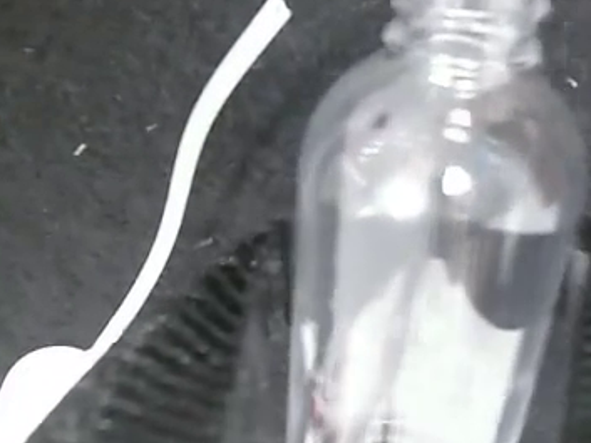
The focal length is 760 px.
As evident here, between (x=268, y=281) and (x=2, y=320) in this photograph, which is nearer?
(x=268, y=281)

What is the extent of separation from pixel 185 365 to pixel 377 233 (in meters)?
0.037

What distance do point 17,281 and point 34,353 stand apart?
19 millimetres

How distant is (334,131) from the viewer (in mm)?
123

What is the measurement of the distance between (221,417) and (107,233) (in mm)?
61

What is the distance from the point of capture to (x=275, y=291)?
4.99 inches

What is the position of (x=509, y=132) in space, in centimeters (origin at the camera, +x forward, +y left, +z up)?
(11.7, -3.4, 1.4)

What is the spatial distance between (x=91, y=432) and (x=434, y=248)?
57mm

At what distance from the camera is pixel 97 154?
0.142 meters

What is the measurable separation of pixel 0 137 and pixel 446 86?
8.1 cm

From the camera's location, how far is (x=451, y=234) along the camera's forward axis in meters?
0.121

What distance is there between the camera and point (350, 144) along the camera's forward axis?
0.122 meters

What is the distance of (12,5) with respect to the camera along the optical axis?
127 millimetres

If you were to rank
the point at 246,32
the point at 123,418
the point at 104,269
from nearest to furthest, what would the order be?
1. the point at 123,418
2. the point at 246,32
3. the point at 104,269

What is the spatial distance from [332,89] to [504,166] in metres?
0.031

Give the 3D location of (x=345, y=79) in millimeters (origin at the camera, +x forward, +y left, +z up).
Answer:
(122, -8, 23)

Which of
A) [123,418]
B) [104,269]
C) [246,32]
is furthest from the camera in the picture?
[104,269]

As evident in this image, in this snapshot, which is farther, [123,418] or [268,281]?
[268,281]

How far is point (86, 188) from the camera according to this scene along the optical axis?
0.481 feet

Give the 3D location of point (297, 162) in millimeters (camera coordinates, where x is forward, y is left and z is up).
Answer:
(135, 0, 10)

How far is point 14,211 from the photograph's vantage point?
0.153m

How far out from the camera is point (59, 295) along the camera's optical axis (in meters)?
0.164

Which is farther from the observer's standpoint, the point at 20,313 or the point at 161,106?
the point at 20,313
